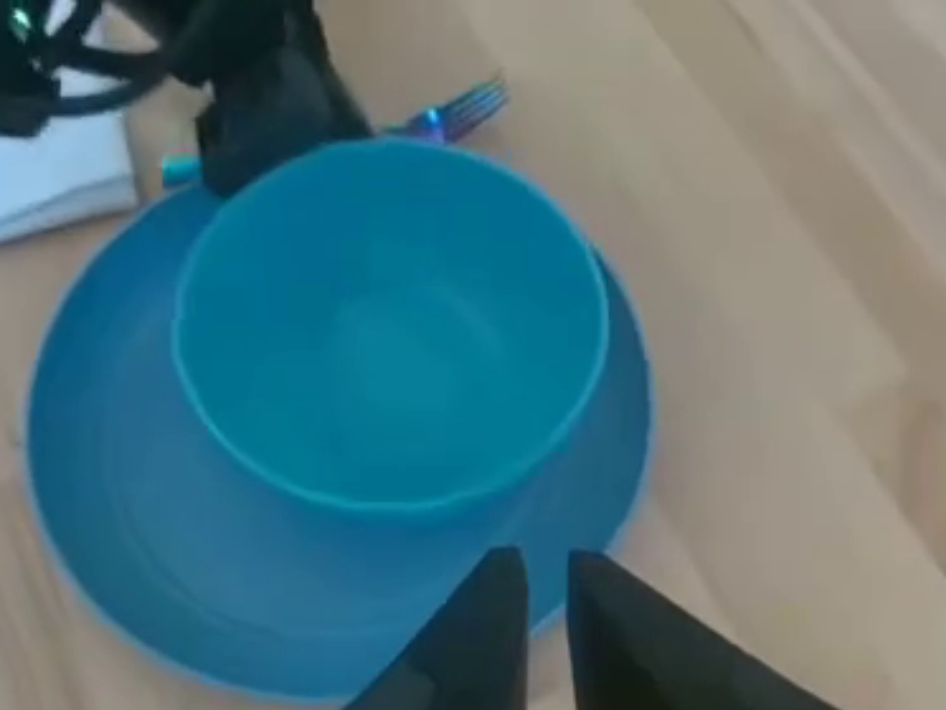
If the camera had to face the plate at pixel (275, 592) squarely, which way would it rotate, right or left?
left
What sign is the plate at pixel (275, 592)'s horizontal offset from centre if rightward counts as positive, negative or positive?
negative
